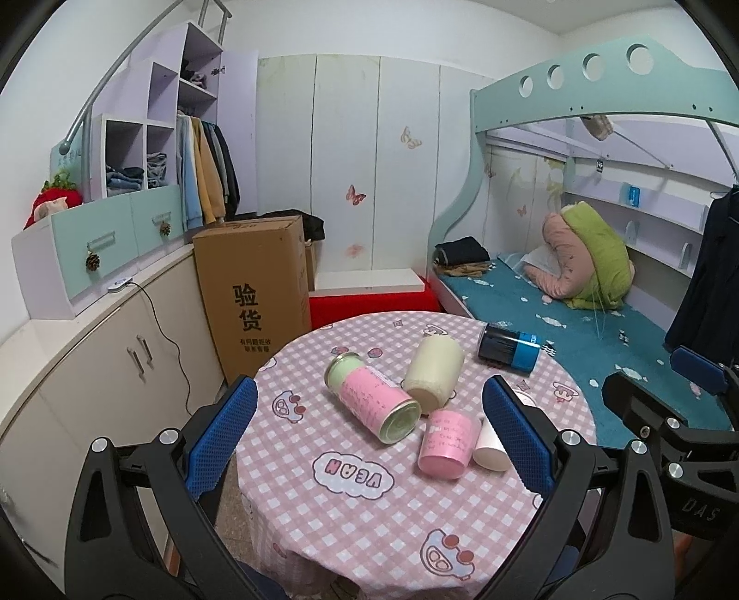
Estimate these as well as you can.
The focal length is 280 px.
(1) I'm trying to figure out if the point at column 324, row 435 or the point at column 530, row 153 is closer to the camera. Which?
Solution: point at column 324, row 435
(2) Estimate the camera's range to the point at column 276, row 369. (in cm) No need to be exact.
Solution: 47
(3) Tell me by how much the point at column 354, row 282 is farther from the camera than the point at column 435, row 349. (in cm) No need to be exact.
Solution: 129
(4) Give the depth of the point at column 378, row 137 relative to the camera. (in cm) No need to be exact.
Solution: 156
